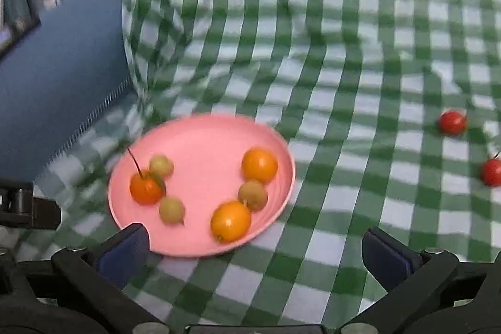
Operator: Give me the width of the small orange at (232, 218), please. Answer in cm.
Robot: 3.9 cm
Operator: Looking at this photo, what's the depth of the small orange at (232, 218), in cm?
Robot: 30.8 cm
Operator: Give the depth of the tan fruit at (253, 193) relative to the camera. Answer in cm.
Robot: 33.7 cm
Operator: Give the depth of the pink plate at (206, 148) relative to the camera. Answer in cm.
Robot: 41.6 cm
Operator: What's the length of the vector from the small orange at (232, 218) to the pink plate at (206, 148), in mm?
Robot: 130 mm
